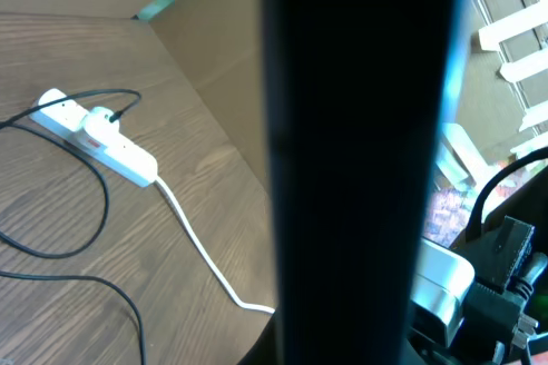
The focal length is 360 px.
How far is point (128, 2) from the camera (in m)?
0.796
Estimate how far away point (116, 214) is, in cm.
56.1
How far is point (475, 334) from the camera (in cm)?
13.5
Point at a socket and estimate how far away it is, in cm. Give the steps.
Pixel: (64, 118)
Endpoints: (54, 105), (157, 169)
Size in pixels = √((157 − 54)² + (169 − 105)²) = 121 px
True size ≈ 18.6 cm
Depth = focal length × true size / size in pixels = 360 × 18.6 / 121 = 55.3 cm
